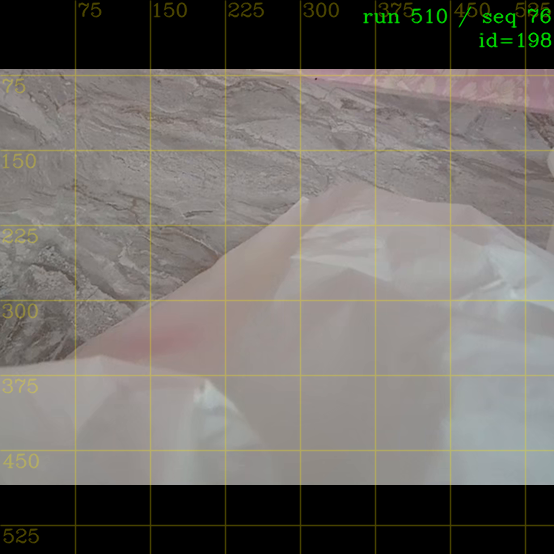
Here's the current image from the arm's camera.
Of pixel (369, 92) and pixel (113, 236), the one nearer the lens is pixel (113, 236).
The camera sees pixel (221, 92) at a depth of 55.0 cm.
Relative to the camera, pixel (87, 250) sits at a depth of 39.0 cm.
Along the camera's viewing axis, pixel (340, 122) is 55.6 cm out.
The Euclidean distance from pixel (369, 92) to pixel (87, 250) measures 36.3 cm.
